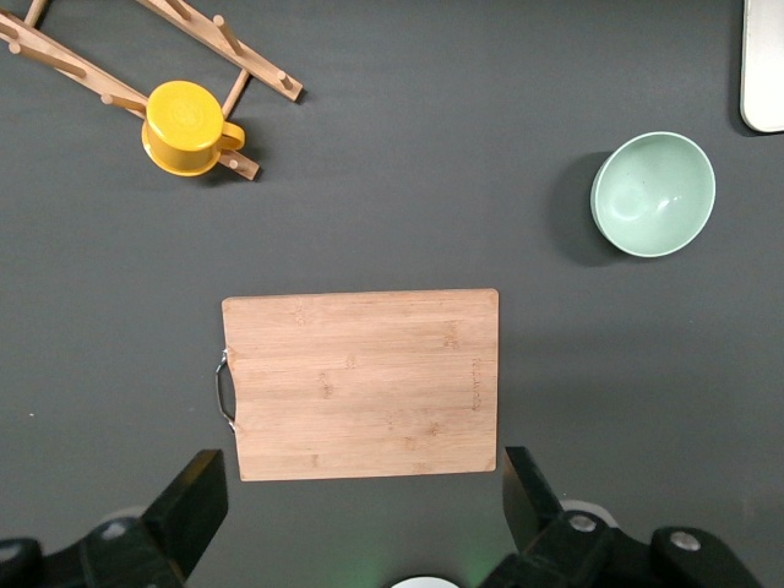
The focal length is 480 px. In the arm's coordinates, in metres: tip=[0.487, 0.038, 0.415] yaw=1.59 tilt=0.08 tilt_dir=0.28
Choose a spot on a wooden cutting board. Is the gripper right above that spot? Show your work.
Wooden cutting board: at (374, 382)
Where the gripper would land: (380, 296)
Gap right in the picture ≈ -0.011 m
Gap up in the picture ≈ -0.109 m
Picture right, in the arm's axes = (cos(yaw), sin(yaw)) = (cos(1.59), sin(1.59)) = (-0.019, 1.000)
Picture up, in the arm's axes = (-sin(yaw), cos(yaw)) = (-1.000, -0.019)
Move = gap right × picture right + gap up × picture up = -0.011 × (-0.019, 1.000) + (-0.109) × (-1.000, -0.019) = (0.109, -0.009) m
Target = tip + move = (0.487, 0.038) + (0.109, -0.009) = (0.596, 0.029) m
Length of the move = √(0.109² + (-0.009)²) = 0.109 m
Lined up (within 0.02 m)? 0.109 ≥ 0.02, so no
